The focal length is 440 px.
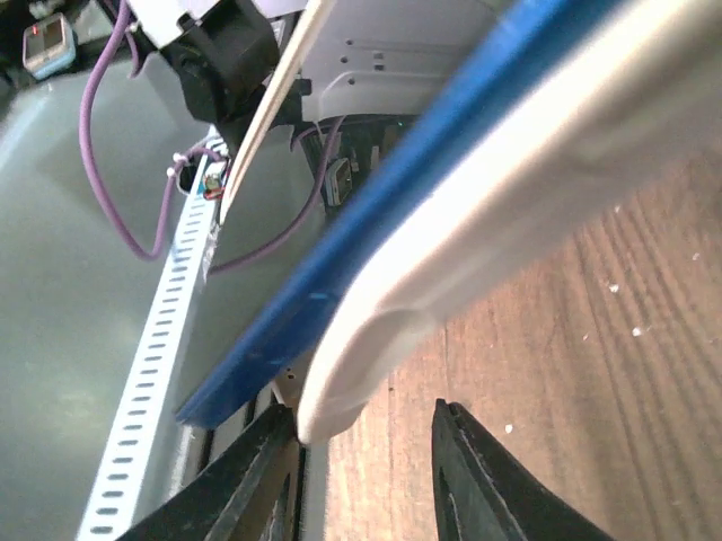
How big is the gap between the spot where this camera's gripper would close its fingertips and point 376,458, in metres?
0.198

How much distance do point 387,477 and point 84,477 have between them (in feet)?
0.736

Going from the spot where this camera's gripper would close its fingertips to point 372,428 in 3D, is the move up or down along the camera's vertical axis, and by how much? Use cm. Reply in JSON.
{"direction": "down", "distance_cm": 6.8}

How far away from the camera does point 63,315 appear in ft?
1.360

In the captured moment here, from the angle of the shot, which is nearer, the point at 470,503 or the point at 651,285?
the point at 470,503

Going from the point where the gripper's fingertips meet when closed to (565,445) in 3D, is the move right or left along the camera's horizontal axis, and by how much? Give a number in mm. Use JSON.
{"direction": "right", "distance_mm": 117}

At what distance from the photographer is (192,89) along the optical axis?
0.367 m

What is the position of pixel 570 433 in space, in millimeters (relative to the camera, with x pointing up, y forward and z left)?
(-95, 254, -123)

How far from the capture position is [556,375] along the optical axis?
274 millimetres

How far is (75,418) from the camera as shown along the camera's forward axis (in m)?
0.347

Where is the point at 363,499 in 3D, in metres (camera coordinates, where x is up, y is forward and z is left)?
(-0.138, 0.263, -0.003)

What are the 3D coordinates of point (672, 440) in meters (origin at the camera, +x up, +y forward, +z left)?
(-0.093, 0.239, -0.173)

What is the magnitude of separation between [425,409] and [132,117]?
0.552 m

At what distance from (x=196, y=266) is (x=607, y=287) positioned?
33.5 centimetres

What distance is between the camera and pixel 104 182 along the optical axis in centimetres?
52.3

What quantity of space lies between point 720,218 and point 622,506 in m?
0.210

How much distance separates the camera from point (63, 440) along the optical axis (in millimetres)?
338

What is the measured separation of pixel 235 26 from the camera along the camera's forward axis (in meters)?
0.342

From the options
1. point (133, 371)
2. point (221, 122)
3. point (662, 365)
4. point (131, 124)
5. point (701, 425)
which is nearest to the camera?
point (701, 425)

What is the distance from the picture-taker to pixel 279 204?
0.417 meters

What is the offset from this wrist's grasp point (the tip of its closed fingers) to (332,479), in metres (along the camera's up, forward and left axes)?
(-0.096, 0.179, 0.018)

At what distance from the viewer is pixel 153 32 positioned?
0.338m

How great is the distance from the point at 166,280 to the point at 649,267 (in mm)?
390

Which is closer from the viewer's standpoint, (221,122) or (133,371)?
(133,371)

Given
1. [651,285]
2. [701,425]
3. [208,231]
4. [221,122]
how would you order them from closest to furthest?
1. [701,425]
2. [651,285]
3. [221,122]
4. [208,231]

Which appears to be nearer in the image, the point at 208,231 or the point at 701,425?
the point at 701,425

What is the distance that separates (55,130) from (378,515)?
2.226 ft
